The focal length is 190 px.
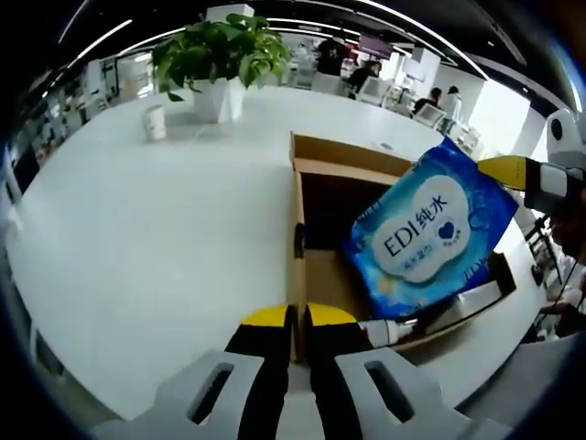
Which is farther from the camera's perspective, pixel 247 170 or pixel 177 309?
pixel 247 170

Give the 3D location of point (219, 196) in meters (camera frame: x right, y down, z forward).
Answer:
(-0.117, -0.031, 0.265)

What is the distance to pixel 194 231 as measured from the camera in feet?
0.720

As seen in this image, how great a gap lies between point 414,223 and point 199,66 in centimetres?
48.2

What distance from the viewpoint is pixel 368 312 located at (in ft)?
0.577

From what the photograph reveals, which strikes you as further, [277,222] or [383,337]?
[277,222]

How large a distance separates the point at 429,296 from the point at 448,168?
0.115 m

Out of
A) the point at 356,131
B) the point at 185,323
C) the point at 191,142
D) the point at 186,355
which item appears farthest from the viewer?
the point at 356,131

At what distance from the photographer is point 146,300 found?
0.148 meters

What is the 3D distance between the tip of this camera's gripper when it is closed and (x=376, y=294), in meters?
0.092

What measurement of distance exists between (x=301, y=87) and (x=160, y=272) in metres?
3.184

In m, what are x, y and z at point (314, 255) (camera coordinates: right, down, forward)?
(0.018, 0.043, 0.223)

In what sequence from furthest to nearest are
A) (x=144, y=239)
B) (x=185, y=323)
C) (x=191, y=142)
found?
(x=191, y=142), (x=144, y=239), (x=185, y=323)

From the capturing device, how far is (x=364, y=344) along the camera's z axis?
0.212 feet

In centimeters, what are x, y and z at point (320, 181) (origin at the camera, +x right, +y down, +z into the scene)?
(1.9, -3.3, 17.7)

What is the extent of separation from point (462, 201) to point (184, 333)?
0.284 metres

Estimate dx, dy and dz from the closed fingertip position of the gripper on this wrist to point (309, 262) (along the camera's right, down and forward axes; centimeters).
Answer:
(1.5, 0.0, 9.2)

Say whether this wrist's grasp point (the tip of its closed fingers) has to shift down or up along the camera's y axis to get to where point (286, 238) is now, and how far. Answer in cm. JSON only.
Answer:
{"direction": "up", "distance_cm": 2.5}

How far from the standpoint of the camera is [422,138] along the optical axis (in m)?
0.672

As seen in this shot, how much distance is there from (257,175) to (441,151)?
26.5 centimetres

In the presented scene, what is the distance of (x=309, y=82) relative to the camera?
2.451m

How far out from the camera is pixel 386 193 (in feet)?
0.558

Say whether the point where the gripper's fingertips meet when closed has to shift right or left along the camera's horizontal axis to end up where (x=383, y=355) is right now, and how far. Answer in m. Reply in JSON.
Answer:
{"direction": "right", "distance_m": 0.034}

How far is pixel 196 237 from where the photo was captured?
0.703 ft

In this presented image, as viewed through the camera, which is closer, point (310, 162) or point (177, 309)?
point (177, 309)

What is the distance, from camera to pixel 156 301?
15.2cm
